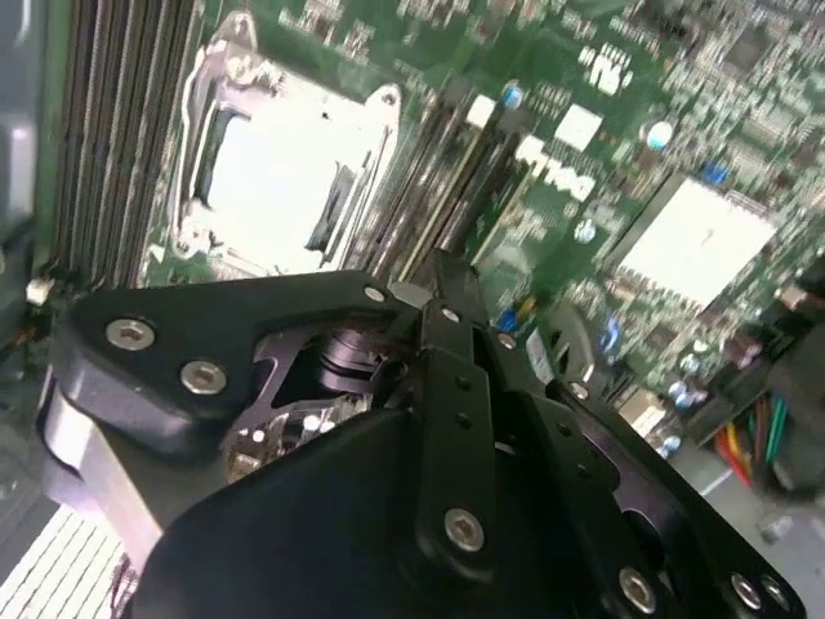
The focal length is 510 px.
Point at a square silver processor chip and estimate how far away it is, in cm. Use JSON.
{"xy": [703, 237], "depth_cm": 19.4}
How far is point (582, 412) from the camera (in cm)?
11.6
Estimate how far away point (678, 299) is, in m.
0.221
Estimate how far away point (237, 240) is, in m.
0.213
